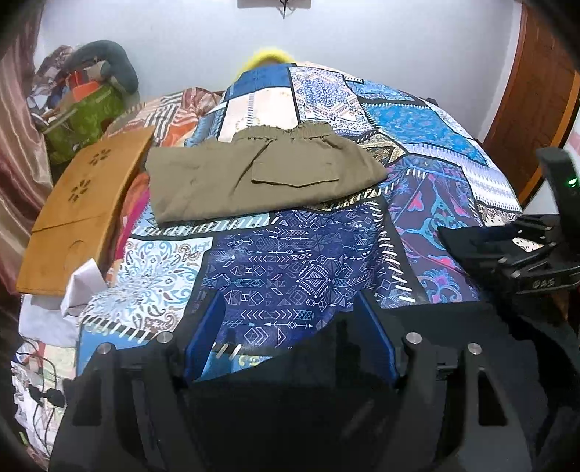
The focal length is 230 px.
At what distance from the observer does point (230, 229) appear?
0.263 metres

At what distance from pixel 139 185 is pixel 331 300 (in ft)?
1.609

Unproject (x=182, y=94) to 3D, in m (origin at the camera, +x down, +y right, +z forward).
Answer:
(-0.565, -0.432, 0.698)

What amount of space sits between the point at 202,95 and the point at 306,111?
51.4 centimetres

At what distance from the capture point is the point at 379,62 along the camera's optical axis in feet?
3.672

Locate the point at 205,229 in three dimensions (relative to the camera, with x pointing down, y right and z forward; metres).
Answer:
(-0.009, -0.105, 0.266)

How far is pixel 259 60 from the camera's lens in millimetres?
1065

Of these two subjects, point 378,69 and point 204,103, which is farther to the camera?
point 378,69

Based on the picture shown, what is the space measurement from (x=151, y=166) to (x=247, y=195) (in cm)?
17.0

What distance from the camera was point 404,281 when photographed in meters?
0.179

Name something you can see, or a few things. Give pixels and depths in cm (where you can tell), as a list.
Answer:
- wooden board [87, 203]
- bedspread [428, 119]: 43.7 cm
- pale wall [197, 42]

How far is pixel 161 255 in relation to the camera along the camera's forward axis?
24.2 centimetres

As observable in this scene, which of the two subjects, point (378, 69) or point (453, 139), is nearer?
point (453, 139)

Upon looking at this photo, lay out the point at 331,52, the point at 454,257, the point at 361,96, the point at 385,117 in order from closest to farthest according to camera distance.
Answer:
the point at 454,257 < the point at 385,117 < the point at 361,96 < the point at 331,52

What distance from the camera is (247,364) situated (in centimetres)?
15.0

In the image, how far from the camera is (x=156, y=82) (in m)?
1.026

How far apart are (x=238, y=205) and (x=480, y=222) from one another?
0.363m

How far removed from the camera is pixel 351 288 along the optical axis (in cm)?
21.1
